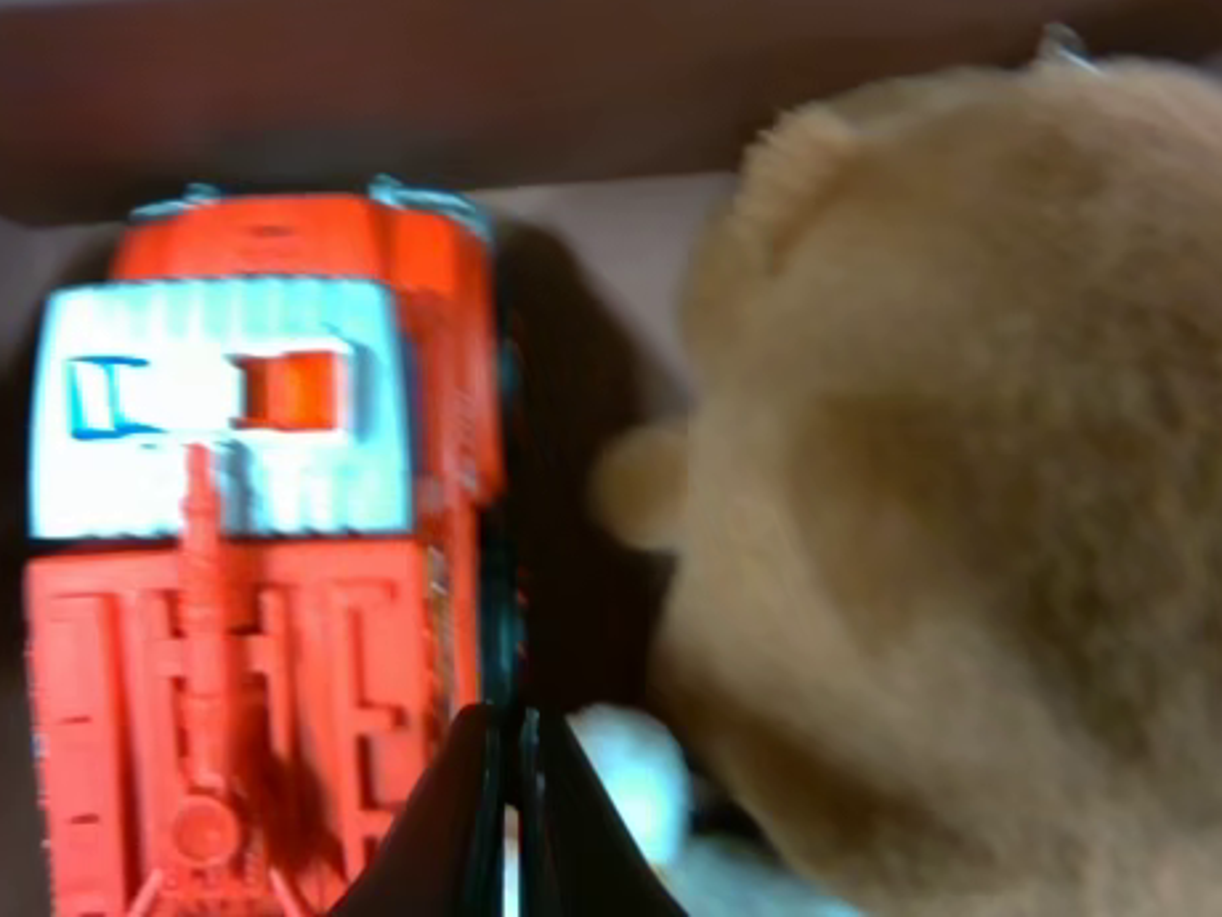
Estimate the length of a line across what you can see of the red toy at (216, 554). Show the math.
Physical size ≈ 5.4 cm
Edge pixels: (31, 563), (487, 543)
Size in the image = √((487 − 31)² + (563 − 543)²) = 456 px
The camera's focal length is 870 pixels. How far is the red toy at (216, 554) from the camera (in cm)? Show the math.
Depth = focal length × physical size ÷ size in the image = 870 × 5.4 ÷ 456 = 10.3 cm
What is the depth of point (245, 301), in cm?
9.8
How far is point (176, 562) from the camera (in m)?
0.10
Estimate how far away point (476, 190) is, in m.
0.15
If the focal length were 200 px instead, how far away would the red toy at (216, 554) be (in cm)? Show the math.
Depth = focal length × physical size ÷ size in the image = 200 × 5.4 ÷ 456 = 2.4 cm
